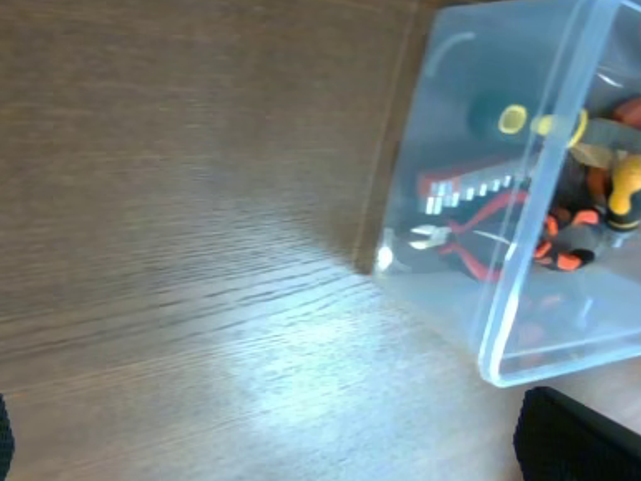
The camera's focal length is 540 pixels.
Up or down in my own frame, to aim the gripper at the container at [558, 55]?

up

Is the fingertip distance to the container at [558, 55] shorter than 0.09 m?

nope

